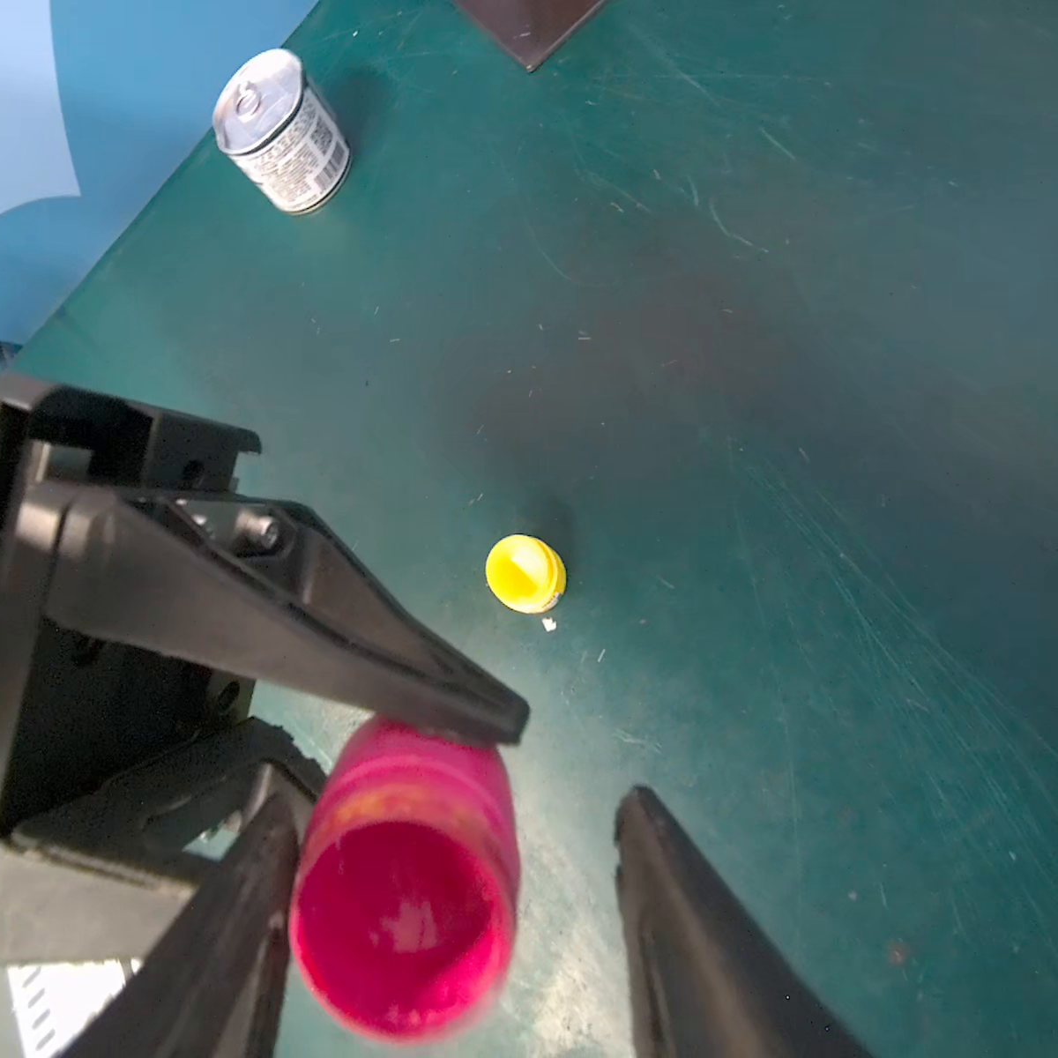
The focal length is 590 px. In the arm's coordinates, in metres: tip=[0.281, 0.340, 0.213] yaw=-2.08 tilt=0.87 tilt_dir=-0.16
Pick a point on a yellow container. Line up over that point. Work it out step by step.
Yellow container: at (524, 567)
Going straight down, the gripper lands at: (450, 834)
Gap right in the picture ≈ -0.030 m, ignoring height (the point only appears right of the landing spot because of the viewpoint)
Gap up in the picture ≈ 0.079 m
Picture right, in the arm's axes = (cos(yaw), sin(yaw)) = (cos(-2.08), sin(-2.08)) = (-0.487, -0.873)
Picture up, in the arm's axes = (-sin(yaw), cos(yaw)) = (0.873, -0.487)
Move = gap right * picture right + gap up * picture up = -0.030 * (-0.487, -0.873) + 0.079 * (0.873, -0.487) = (0.084, -0.012) m
Goal = tip + move = (0.281, 0.340) + (0.084, -0.012) = (0.365, 0.328) m
Length of the move = sqrt(0.084^2 + (-0.012)^2) = 0.085 m
Already lined up (within 0.02 m)? 0.085 >= 0.02, so no
